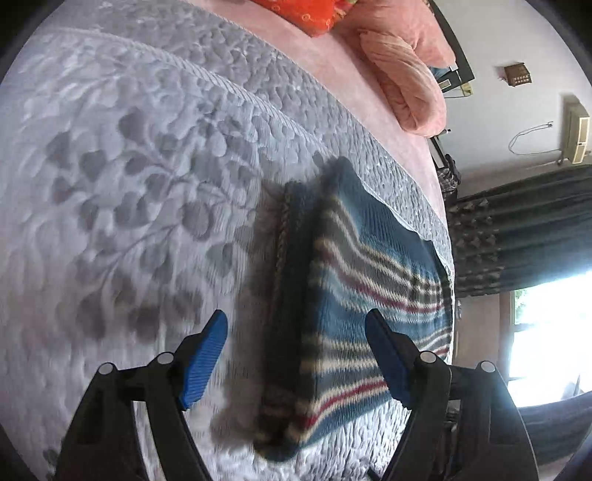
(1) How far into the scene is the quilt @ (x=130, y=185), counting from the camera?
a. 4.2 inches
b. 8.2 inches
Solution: a. 4.2 inches
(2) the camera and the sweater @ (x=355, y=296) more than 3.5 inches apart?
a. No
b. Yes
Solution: b. Yes
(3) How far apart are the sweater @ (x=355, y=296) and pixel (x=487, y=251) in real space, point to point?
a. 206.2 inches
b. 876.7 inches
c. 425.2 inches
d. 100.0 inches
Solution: d. 100.0 inches
